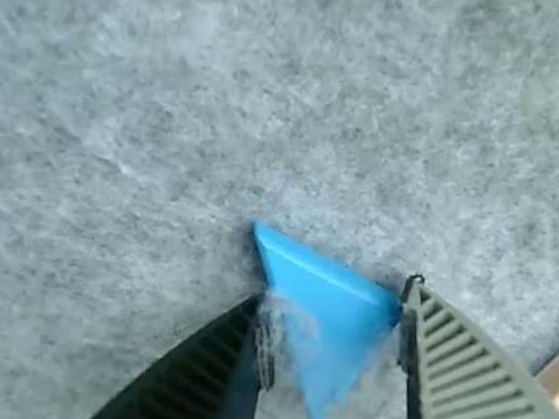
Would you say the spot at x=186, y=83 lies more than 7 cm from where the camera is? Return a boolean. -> true
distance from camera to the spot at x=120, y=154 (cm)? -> 11.5 cm
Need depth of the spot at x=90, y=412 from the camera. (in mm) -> 135 mm
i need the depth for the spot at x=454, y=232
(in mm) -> 122 mm
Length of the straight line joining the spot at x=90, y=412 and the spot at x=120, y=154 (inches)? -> 2.4 in
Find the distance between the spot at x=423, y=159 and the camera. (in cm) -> 11.7 cm
